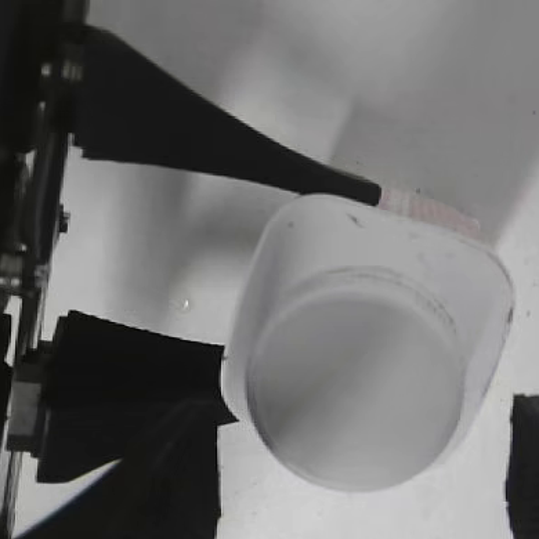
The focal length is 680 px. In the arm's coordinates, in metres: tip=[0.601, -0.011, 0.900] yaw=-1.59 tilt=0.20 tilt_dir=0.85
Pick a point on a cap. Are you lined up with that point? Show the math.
Cap: pixel (353, 387)
Going straight down, the gripper lands at: (364, 447)
Gap right in the image: about -0.002 m
Gap up in the image: about 0.012 m
Image right, in the arm's axes = (cos(yaw), sin(yaw)) = (cos(-1.59), sin(-1.59)) = (-0.019, -1.000)
Image up, in the arm's axes = (-sin(yaw), cos(yaw)) = (1.000, -0.019)
Move = gap right * image right + gap up * image up = -0.002 * (-0.019, -1.000) + 0.012 * (1.000, -0.019) = (0.012, 0.002) m
Target = tip + move = (0.601, -0.011) + (0.012, 0.002) = (0.613, -0.009) m
Distance to move = sqrt(0.012^2 + 0.002^2) = 0.012 m
Lined up (within 0.02 m)? 0.012 < 0.02, so yes
